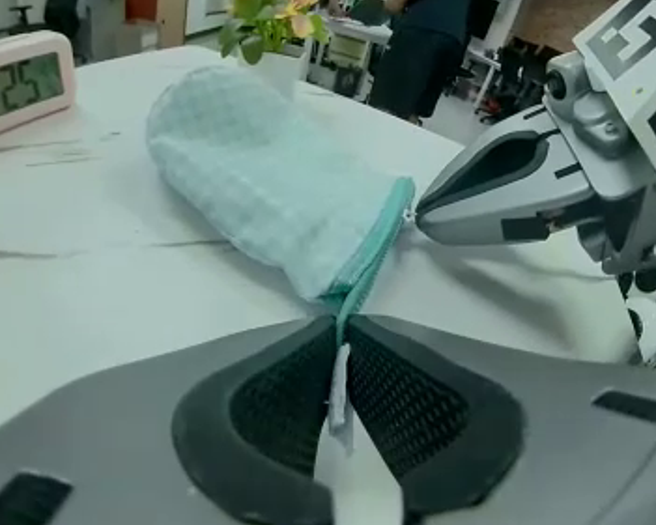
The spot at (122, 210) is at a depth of 15.4 cm.
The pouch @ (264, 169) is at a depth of 17.0 cm.
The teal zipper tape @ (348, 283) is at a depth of 14.7 cm.
